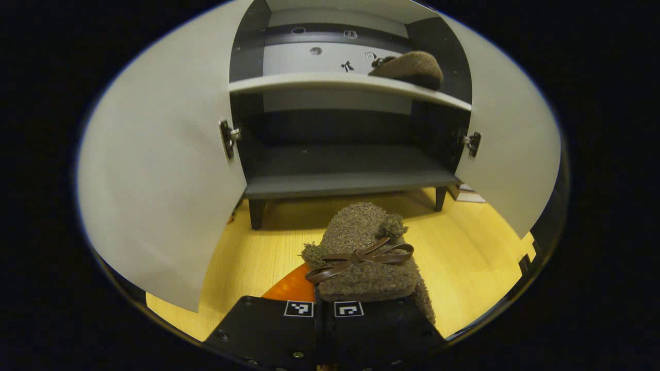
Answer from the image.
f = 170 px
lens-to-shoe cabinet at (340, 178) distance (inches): 11.4
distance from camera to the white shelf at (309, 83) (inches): 7.2
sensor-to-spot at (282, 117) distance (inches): 17.4
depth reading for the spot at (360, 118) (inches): 18.4
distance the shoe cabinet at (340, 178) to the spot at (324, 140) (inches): 9.8
